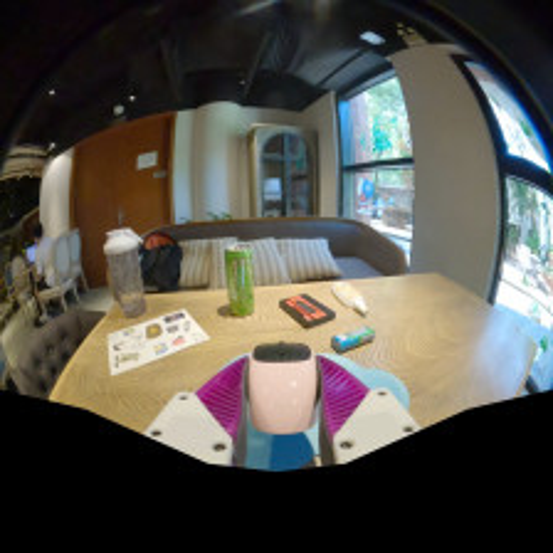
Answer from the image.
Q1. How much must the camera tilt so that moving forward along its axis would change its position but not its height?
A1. 21°.

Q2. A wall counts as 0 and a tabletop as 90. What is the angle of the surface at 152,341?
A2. 89°.

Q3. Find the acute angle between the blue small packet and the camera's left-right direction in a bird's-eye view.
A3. 17°.

